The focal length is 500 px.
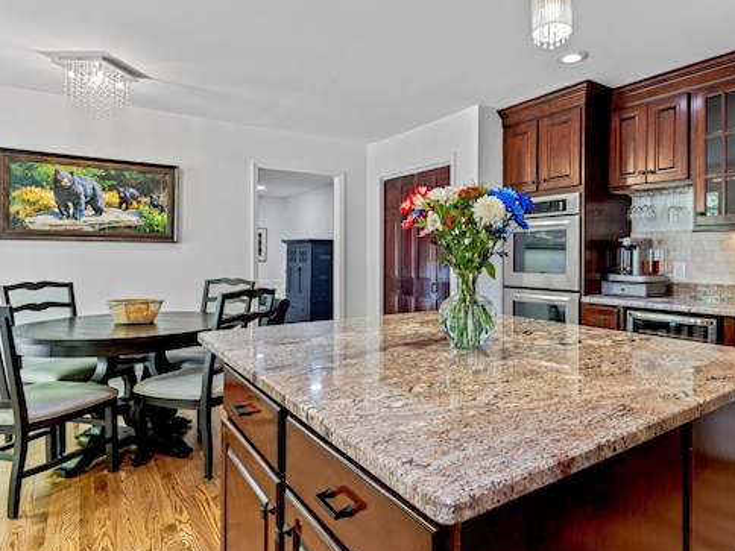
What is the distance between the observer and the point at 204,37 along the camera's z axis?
2949 millimetres

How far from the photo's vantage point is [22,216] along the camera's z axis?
3951 millimetres

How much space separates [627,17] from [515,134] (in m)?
1.59

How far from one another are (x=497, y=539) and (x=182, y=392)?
242 centimetres

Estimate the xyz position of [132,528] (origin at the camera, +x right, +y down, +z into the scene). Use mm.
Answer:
(-1023, 1113, 2279)

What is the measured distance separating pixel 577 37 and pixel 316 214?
5534 mm

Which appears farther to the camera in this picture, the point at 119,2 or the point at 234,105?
the point at 234,105

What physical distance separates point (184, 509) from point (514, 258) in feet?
9.64

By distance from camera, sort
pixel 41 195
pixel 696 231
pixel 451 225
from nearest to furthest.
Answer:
pixel 451 225 → pixel 696 231 → pixel 41 195

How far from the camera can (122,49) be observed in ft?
10.3

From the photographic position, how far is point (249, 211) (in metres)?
4.82

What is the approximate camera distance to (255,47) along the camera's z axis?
3.08 m

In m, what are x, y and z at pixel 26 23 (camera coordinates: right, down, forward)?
(-1.81, -1.34, 2.82)

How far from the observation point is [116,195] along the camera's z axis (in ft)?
14.0

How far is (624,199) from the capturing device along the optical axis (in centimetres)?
382

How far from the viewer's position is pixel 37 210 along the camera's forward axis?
4002 millimetres

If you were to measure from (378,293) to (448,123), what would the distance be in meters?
1.90

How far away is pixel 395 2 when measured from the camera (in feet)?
8.03

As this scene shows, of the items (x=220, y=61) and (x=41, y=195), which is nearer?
(x=220, y=61)

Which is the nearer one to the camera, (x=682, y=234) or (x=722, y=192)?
(x=722, y=192)

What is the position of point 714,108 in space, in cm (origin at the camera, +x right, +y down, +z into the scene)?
(220, -106, 305)

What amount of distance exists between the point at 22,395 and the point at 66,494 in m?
0.60

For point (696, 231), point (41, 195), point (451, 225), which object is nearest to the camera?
point (451, 225)
